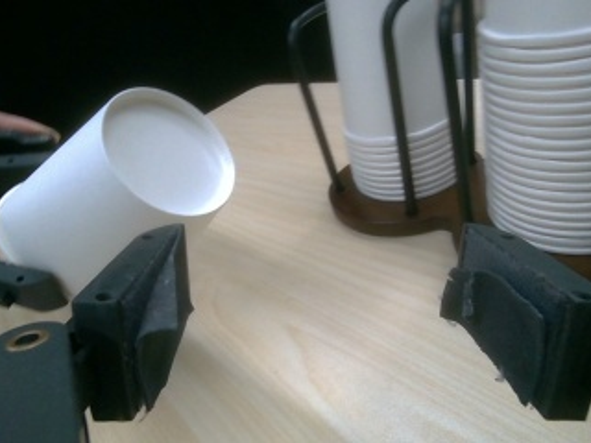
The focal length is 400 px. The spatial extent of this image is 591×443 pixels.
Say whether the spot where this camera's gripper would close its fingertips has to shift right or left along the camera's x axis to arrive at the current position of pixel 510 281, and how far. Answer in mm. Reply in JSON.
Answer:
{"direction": "right", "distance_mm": 36}

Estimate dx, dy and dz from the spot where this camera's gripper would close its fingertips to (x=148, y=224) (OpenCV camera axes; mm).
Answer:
(-55, -6, 21)

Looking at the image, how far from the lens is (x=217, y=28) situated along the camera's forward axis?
128.2cm

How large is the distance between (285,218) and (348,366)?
143 millimetres

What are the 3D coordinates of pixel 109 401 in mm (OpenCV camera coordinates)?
(-31, 30, 67)

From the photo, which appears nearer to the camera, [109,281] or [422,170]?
[109,281]

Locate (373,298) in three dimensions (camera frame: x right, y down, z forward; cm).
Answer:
(4.2, 4.1, 21.7)

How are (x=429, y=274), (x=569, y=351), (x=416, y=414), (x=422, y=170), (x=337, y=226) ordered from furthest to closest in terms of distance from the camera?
(x=337, y=226) → (x=422, y=170) → (x=429, y=274) → (x=416, y=414) → (x=569, y=351)

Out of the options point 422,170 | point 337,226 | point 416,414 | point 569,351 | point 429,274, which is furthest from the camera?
point 337,226

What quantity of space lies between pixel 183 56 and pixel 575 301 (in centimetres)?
137.6

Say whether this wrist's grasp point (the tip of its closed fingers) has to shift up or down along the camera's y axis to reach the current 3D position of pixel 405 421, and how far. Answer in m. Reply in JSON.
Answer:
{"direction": "down", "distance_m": 0.073}

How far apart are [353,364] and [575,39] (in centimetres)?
15.3

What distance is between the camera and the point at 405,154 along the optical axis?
0.223 metres

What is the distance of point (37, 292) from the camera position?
16.6cm

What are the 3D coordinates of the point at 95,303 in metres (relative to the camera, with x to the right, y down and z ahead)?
(-0.032, 0.013, 0.062)

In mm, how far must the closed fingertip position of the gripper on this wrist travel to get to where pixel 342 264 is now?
137

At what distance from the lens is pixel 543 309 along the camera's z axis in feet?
0.233

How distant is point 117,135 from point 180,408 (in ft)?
0.452

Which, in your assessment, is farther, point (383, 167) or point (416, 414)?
point (383, 167)

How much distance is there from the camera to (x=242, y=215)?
33.3cm

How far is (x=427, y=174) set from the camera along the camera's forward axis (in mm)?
243

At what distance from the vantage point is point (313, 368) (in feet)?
0.633

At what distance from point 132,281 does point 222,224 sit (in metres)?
0.265

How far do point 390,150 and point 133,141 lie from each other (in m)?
0.152

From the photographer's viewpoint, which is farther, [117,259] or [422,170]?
[422,170]

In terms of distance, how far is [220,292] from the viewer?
261 millimetres

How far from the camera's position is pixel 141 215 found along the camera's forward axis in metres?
0.131
